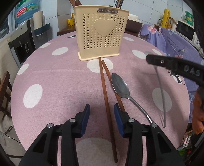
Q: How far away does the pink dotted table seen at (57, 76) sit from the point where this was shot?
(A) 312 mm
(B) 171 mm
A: B
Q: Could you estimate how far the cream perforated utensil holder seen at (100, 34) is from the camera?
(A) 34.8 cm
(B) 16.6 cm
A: B
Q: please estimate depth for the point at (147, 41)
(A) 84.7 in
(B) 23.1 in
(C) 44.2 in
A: B
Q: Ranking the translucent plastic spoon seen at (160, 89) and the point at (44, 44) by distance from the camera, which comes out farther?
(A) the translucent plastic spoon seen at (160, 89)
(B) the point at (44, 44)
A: B
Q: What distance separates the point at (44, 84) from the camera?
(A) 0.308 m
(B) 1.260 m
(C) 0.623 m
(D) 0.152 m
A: D
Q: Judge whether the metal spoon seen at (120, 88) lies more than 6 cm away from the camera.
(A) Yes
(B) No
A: A
